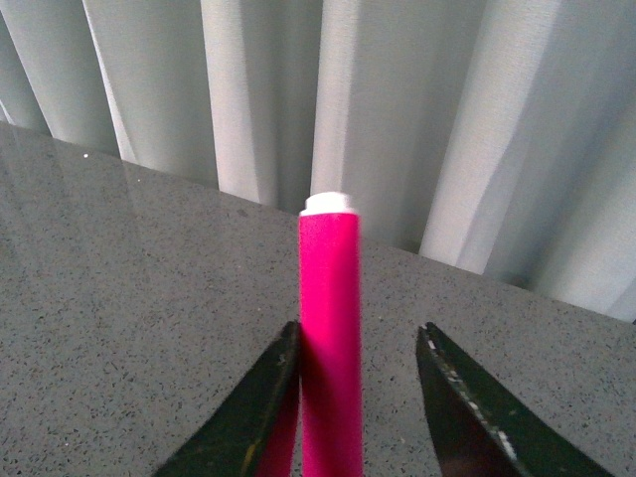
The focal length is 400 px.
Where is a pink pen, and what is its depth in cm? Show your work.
Location: (328, 224)
Endpoints: (301, 335), (360, 334)
Apparent span = sqrt((360 - 301)^2 + (335 - 334)^2) = 59 px
True span ≈ 1.4 cm
Distance = focal length * true span / apparent span = 400 * 1.4 / 59 = 9.5 cm
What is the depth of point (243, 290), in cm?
33.2
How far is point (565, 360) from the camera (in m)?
0.293
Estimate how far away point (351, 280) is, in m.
0.091
